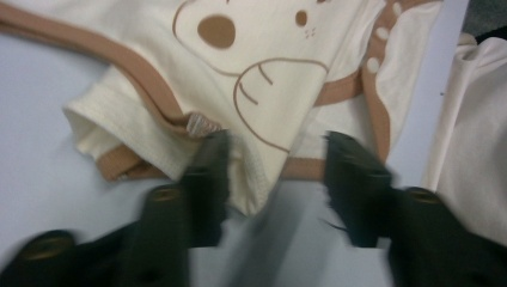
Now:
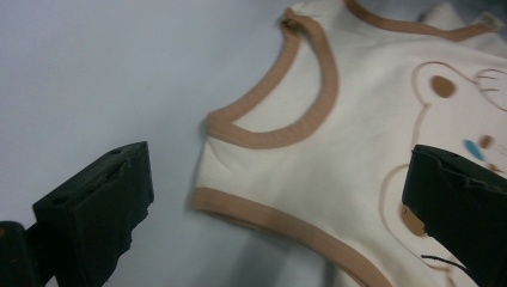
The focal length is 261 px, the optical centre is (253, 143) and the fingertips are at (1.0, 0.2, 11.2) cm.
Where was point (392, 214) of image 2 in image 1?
[189, 27]
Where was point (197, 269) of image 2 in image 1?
out of view
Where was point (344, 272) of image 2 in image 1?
[113, 65]
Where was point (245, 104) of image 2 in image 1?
out of view
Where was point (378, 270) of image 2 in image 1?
[147, 62]
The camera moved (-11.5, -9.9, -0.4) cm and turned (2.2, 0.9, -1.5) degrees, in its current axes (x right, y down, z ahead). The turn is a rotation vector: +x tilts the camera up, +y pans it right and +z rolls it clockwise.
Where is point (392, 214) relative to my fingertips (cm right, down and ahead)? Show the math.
In image 1: (189, 27)
Lens distortion: small
Without the rotation = (189, 27) rotated by (-2.2, -0.9, 1.5) degrees = (189, 37)
Shift in x = 189 - 392 = -203 px
Pixels from centre = 189 - 253 = -64 px
Depth = (focal length * move right - pixels from centre * move ahead) / shift = (261 * (-11.5) - (-64) * (-0.4)) / (-203) = (-3001.5 - 25.6) / (-203) = -3027.1 / (-203) = 14.9 cm
Right of the camera = (x - centre x) * depth / focal length = (392 - 253) * 14.9 / 261 = 7.9 cm
Down from the camera = (y - centre y) * depth / focal length = (214 - 143) * 14.9 / 261 = 4.1 cm
From the fingertips = (right, down, depth) - fingertips = (7.9, 4.1, 14.9) - (1.0, 0.2, 11.2) = (6.9, 3.9, 3.7) cm
Between the fingers? no
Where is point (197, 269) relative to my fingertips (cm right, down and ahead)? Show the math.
In image 1: out of view, so can't triangulate
Depth: about 13.1 cm
Right of the camera = (x - centre x) * depth / focal length = (197 - 253) * 13.1 / 261 = -2.8 cm
Down from the camera = (y - centre y) * depth / focal length = (269 - 143) * 13.1 / 261 = 6.3 cm
From the fingertips = (right, down, depth) - fingertips = (-2.8, 6.3, 13.1) - (1.0, 0.2, 11.2) = (-3.8, 6.1, 1.9) cm
Between the fingers? no
